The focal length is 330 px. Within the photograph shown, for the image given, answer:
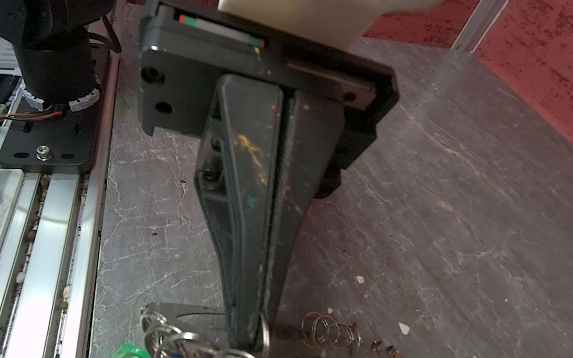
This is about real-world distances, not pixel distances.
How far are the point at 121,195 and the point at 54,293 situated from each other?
9.0cm

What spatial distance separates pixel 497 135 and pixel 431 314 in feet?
1.198

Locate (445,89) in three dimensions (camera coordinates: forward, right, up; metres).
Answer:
(0.598, 0.274, 0.145)

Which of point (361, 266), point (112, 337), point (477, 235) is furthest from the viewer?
point (477, 235)

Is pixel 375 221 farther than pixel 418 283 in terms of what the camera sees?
Yes

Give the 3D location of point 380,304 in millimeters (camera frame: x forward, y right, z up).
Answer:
(277, 78, -99)

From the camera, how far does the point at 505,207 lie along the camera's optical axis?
41.5 centimetres

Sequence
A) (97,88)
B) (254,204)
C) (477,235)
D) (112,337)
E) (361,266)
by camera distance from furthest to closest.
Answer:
(477,235) > (97,88) > (361,266) > (112,337) > (254,204)

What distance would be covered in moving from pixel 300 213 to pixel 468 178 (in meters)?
0.399

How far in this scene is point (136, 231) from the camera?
0.256 meters

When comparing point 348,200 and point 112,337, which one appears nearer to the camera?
point 112,337

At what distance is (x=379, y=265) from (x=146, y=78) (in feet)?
0.841

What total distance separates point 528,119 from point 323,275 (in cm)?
52.9

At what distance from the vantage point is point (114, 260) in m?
0.235

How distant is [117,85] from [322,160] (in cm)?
34.7

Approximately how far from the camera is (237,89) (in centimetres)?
10.5

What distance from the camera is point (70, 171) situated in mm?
270

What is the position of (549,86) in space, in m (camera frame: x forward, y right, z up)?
(0.655, 0.486, 0.159)

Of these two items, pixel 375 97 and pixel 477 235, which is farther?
pixel 477 235

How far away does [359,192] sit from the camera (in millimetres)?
361

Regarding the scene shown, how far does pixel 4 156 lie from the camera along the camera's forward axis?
25.5 centimetres

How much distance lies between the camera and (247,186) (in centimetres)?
10.1

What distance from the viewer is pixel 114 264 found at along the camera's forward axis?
0.766ft
